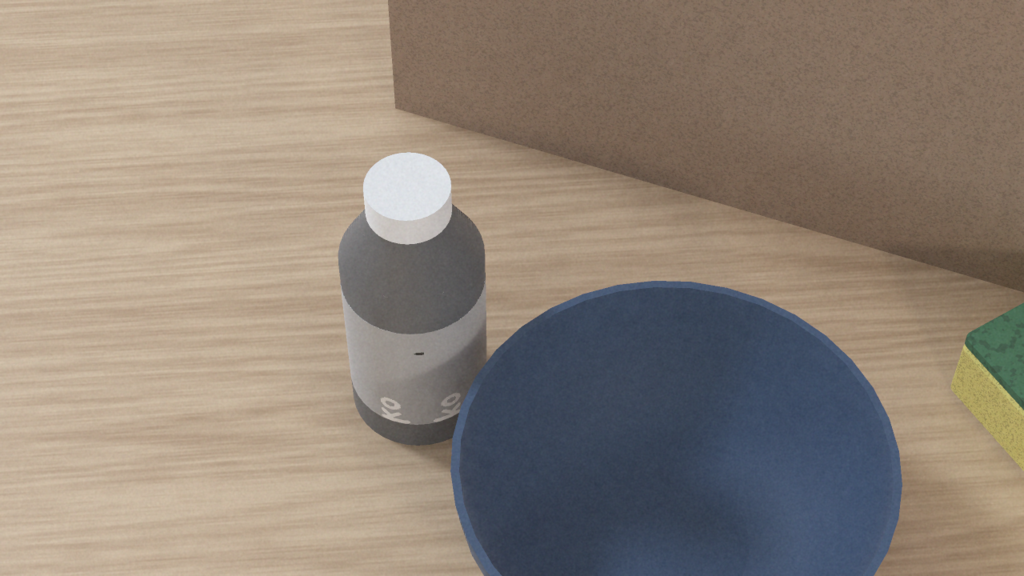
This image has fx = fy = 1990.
In this image, the depth of the bottle at (413, 302) is roughly 0.692 m.
Between the spot at pixel (423, 82) and the spot at pixel (963, 57), the one that lies farther from the camera is the spot at pixel (423, 82).
Straight-line distance, the bottle at (413, 302) to the spot at pixel (1023, 400): 0.229 m.
The photo places the spot at pixel (575, 409) at a depth of 0.751 m.
